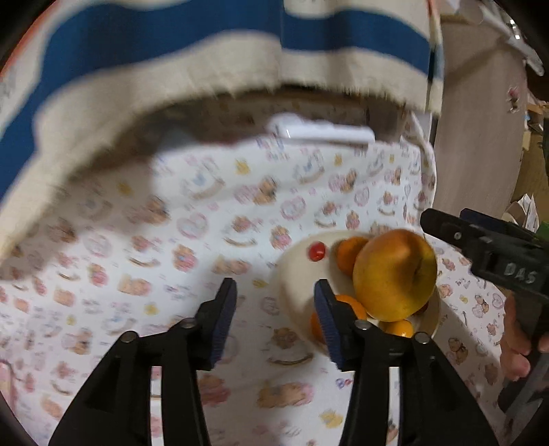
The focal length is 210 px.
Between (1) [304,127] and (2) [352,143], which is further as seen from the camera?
(2) [352,143]

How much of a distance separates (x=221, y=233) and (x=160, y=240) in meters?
0.079

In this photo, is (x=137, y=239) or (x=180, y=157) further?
(x=137, y=239)

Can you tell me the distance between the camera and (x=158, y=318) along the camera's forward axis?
0.192 m

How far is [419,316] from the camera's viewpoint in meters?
0.181

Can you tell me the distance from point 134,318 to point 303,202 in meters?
0.262

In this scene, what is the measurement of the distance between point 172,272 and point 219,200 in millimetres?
111

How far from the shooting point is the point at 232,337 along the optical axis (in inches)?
7.24

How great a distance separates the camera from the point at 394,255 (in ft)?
0.487

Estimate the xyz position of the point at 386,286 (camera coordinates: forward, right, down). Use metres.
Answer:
(0.148, 0.091, 0.046)

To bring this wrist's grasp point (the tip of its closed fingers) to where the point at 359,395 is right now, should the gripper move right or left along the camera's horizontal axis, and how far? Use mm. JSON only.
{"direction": "right", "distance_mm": 25}

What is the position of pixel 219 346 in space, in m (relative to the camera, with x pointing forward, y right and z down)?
(0.077, -0.023, 0.050)

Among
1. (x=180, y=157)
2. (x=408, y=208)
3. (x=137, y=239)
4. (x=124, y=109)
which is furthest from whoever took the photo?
(x=408, y=208)

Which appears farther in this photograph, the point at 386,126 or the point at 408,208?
the point at 408,208

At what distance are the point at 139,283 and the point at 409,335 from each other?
1.017 ft

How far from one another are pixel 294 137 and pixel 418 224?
36.4 cm

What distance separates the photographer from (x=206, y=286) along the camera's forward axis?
0.237 meters

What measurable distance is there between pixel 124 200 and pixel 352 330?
0.234 meters

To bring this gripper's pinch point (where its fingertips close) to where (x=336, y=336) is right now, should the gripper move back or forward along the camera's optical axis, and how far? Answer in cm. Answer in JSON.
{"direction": "back", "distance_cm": 5.5}

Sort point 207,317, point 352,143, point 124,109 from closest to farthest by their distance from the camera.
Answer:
1. point 207,317
2. point 124,109
3. point 352,143

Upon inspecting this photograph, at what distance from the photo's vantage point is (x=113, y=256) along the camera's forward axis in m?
0.211

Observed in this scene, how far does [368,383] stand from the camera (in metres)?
0.046

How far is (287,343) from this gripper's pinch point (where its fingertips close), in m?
0.090

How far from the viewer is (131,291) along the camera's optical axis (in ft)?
0.704

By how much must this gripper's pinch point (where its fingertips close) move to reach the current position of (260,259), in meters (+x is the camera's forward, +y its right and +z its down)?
(0.148, -0.016, 0.006)

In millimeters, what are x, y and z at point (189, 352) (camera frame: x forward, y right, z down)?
(63, -31, 45)

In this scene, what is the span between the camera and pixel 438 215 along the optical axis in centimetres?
11.5
